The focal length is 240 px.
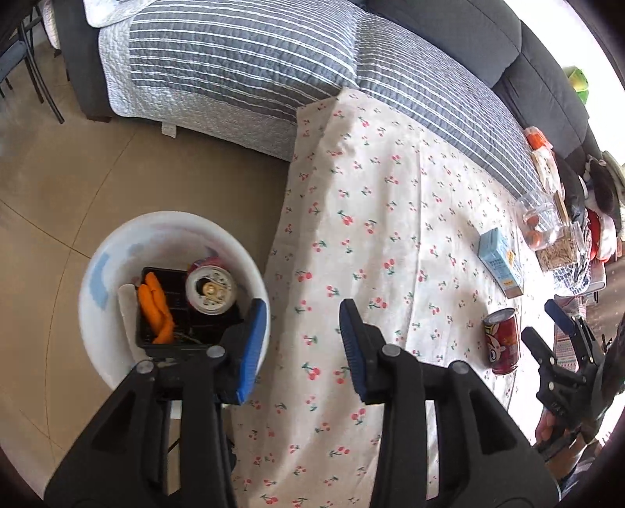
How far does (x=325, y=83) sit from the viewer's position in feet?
1.034

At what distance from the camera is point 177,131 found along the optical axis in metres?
0.534

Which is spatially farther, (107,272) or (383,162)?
(383,162)

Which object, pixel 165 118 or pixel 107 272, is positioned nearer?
pixel 107 272

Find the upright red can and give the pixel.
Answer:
(502, 340)

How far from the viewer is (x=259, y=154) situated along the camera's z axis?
1.908ft

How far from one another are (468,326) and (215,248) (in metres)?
0.310

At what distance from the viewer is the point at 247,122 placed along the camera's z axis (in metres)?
0.422

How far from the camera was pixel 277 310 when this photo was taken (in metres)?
0.217

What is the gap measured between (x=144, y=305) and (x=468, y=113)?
1.946 feet

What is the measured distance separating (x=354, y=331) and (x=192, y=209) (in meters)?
0.499

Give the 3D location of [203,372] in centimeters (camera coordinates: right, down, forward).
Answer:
(-3.2, 4.1, 6.6)

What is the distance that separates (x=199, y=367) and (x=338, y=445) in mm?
179

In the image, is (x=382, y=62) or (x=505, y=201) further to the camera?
(x=505, y=201)

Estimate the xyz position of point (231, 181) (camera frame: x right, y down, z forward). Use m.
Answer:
(-0.170, -0.153, 0.542)

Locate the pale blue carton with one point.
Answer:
[500,260]

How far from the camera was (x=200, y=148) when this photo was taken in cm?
54.2

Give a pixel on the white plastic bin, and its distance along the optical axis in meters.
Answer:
(98, 274), 0.166 meters

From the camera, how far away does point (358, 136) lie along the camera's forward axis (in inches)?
10.89

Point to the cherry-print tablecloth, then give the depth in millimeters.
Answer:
(383, 219), 248 millimeters

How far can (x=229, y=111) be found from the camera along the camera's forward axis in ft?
1.314
